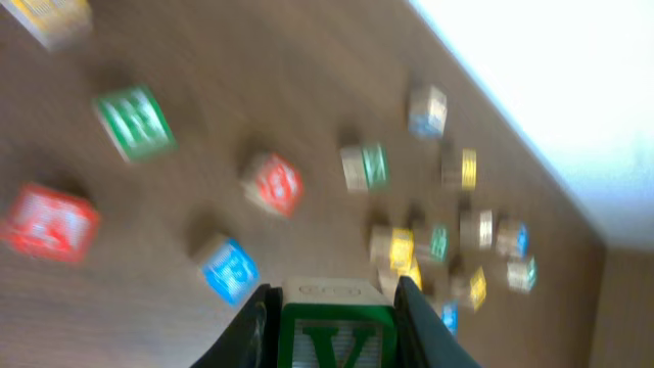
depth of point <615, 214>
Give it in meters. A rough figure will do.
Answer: 0.68 m.
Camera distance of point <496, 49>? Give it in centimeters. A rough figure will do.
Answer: That's 41 cm.
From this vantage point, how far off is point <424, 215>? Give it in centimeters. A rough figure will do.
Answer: That's 41 cm.
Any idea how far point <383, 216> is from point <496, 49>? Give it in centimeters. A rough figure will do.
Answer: Looks like 25 cm.
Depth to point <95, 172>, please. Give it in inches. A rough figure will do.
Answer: About 8 in from the camera.
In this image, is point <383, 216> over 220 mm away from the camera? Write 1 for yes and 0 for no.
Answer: 1
